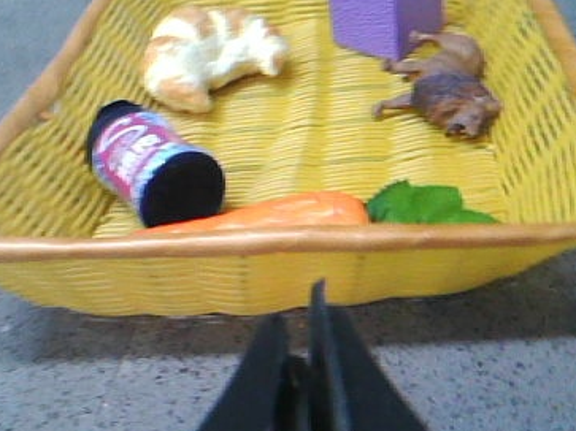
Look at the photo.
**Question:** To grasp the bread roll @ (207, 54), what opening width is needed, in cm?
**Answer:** about 5.7 cm

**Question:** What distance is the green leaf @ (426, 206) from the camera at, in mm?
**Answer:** about 325 mm

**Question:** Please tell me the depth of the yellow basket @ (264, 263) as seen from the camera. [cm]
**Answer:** about 29.8 cm

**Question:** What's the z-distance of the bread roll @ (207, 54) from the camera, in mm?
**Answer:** about 516 mm

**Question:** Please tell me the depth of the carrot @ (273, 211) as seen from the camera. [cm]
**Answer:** about 34.2 cm

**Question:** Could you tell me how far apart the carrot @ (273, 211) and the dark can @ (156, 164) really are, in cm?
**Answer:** about 6.6 cm

